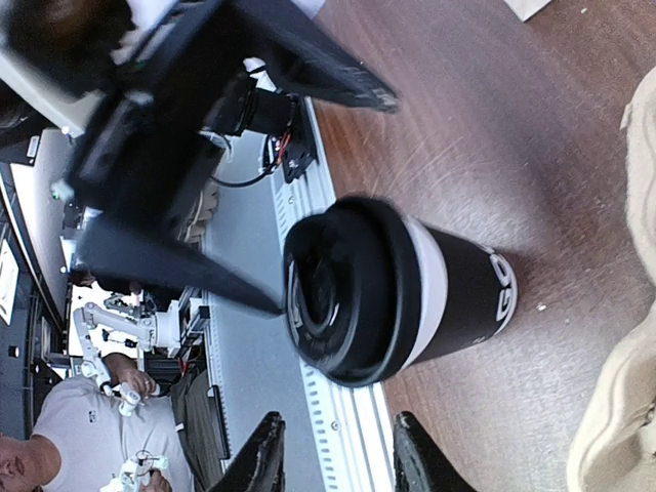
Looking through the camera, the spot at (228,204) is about 70.0 centimetres away.
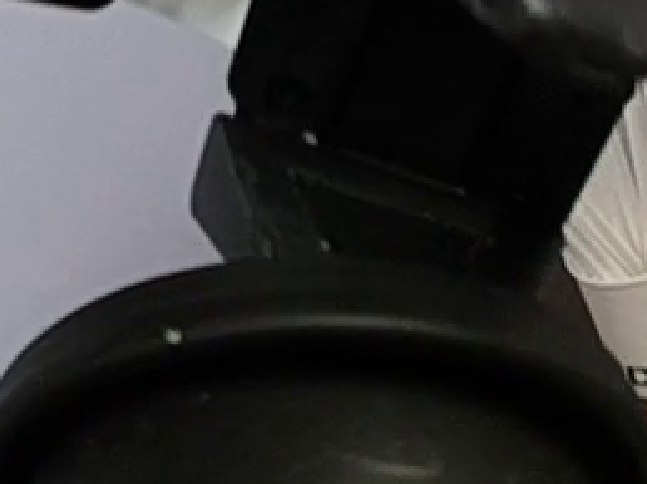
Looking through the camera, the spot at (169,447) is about 7.5 centimetres away.
